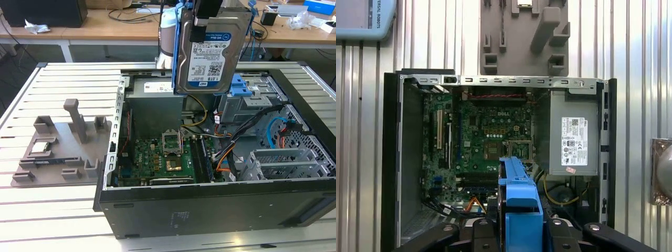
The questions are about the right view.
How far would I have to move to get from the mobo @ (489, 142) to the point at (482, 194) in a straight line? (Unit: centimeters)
Around 11.6 centimeters, point to point.
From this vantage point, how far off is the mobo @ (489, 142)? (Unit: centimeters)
I'd say 47.2 centimeters.
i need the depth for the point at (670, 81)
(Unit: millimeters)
It's about 502 millimeters away.
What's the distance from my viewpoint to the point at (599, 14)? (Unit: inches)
Around 19.7 inches.
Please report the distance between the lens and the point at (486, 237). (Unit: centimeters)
The point at (486, 237) sits about 9.9 centimeters away.
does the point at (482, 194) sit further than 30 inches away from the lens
no
